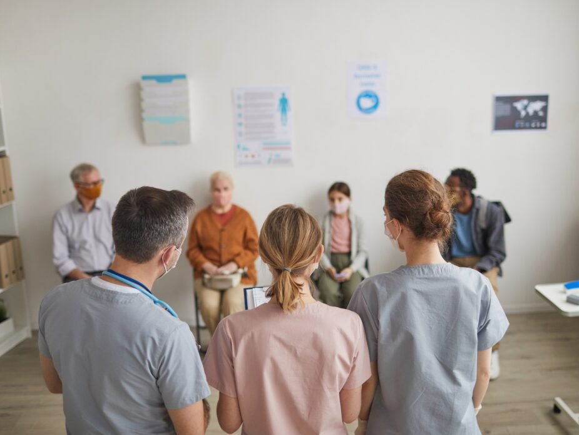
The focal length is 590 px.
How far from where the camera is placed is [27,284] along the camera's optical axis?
4.66 m

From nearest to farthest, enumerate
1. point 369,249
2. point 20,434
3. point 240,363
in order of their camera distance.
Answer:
1. point 240,363
2. point 20,434
3. point 369,249

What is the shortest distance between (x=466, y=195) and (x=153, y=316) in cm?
284

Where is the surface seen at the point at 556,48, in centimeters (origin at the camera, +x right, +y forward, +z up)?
(198, 435, 125)

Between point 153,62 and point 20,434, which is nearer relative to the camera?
point 20,434

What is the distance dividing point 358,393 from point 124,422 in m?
0.69

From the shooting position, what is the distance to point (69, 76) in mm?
4329

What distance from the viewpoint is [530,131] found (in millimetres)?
4464

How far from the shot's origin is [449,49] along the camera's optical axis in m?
4.32

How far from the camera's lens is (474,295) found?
1822 millimetres

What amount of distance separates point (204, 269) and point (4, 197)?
1.56 meters

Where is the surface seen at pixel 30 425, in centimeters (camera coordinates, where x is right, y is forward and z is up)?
(-147, 334, -118)

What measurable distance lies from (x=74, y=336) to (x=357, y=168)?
3.13m

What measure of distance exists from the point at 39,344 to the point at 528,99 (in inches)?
152

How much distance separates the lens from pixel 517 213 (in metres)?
4.60

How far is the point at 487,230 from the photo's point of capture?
3.96m

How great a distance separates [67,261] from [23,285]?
0.56 meters

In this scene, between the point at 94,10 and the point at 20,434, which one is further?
the point at 94,10

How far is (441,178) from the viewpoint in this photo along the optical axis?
14.9ft

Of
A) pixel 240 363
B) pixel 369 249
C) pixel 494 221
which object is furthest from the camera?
pixel 369 249

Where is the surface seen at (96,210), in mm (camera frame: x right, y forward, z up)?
(-1422, 4313, 48)

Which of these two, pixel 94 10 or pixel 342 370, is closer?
pixel 342 370

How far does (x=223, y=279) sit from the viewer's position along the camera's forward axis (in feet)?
13.4
